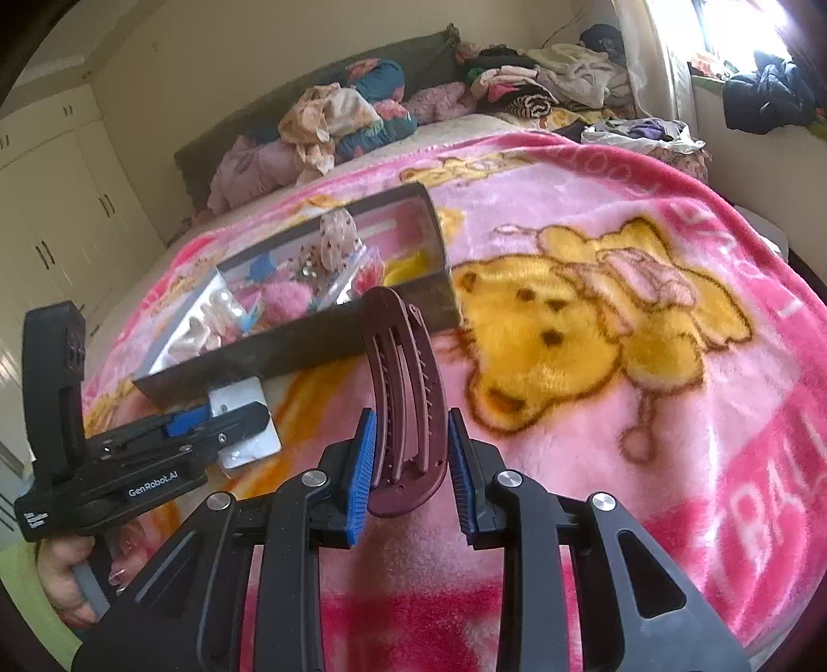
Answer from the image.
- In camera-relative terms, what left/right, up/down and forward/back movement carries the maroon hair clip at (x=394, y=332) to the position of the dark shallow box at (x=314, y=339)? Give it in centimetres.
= 5.2 to the left / 0.3 down / 4.7 forward
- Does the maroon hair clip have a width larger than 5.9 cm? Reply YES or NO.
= NO.
